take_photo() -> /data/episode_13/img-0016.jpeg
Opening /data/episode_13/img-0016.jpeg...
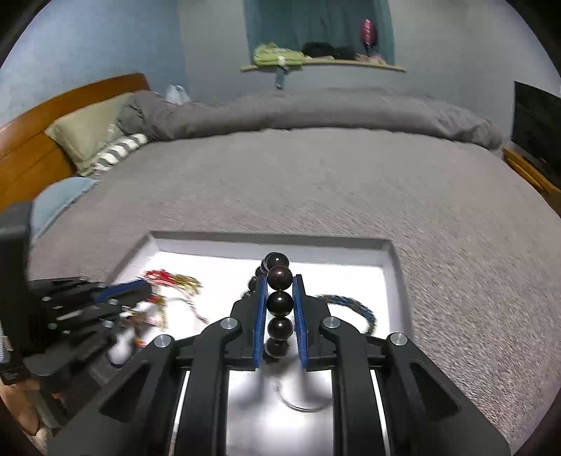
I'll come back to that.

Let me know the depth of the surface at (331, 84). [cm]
The surface at (331, 84) sits about 167.8 cm away.
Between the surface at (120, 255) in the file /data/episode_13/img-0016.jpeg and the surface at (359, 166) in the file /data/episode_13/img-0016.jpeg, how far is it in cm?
It comes to 46.3 cm.
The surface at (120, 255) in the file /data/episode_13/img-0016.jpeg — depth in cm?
Around 27.5 cm.
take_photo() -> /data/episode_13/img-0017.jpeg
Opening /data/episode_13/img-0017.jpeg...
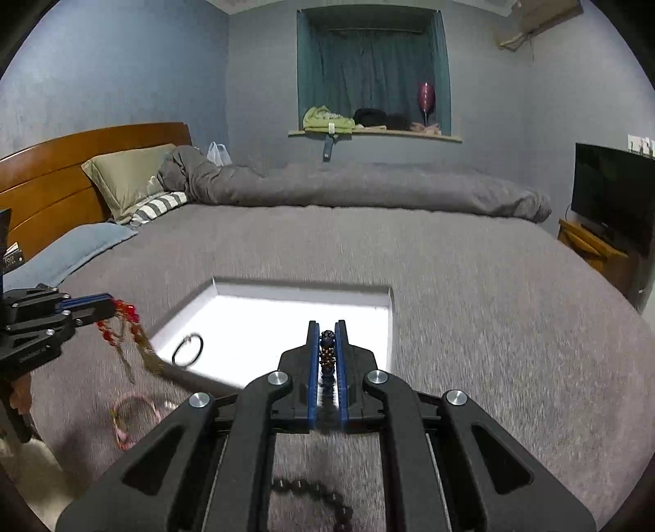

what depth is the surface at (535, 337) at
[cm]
Approximately 23.9 cm.
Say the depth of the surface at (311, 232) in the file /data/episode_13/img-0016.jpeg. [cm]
Roughly 26.5 cm from the viewpoint.
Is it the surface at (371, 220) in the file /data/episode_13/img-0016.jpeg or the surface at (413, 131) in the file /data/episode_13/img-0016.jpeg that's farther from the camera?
It's the surface at (413, 131) in the file /data/episode_13/img-0016.jpeg.
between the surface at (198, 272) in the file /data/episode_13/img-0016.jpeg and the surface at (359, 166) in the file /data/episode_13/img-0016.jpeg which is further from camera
the surface at (359, 166) in the file /data/episode_13/img-0016.jpeg
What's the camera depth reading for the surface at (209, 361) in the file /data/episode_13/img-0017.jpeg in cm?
It's roughly 26.5 cm from the lens.
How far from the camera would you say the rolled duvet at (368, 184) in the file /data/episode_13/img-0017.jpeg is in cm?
Around 84.7 cm.
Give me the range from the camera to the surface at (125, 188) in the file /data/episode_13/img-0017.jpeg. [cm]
Estimated at 88.4 cm.
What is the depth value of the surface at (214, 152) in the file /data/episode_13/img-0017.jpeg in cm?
Depth: 190.0 cm.
